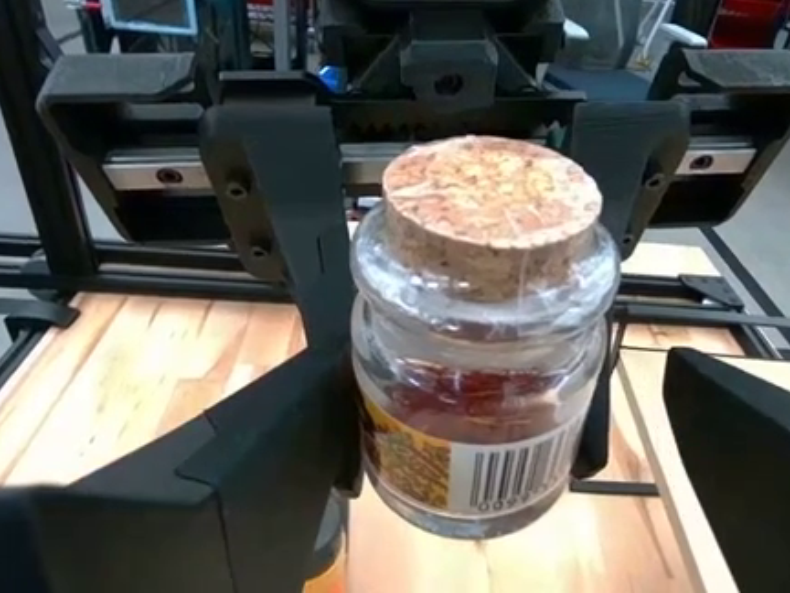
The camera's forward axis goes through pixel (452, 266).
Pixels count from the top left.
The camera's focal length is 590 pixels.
Give me the position of the cork lid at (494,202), taking the gripper's closed fingertip point as the reference, in millimetres along the camera axes (x right, y down, z forward).
(-5, -27, -28)
where's the jar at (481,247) relative to the fingertips? xyz in millimetres, axes x right, y down, z forward
(-7, -21, -36)
